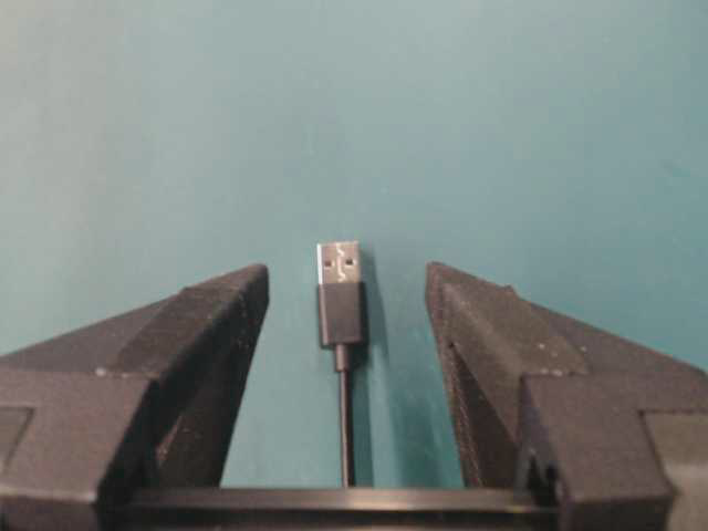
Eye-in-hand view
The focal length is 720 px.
So how far is the spot at column 95, row 290 from the spot at column 664, row 249, in centimeters? No need to be exact. Digits only. Answer: 15
distance the spot at column 378, row 174 and the spot at column 68, row 264
Give it in centimeters. No need to be exact. Digits only. Answer: 9
Depth to the spot at column 271, row 423, please. Give it in centimeters. No need to be exact. Digits only. Answer: 19
How far does the camera sit from the spot at column 95, row 290, in centimeters? No need to be exact. Digits only. Answer: 20
The spot at column 68, row 264 — depth, in centimeters? No need to be exact. Digits only. Answer: 21
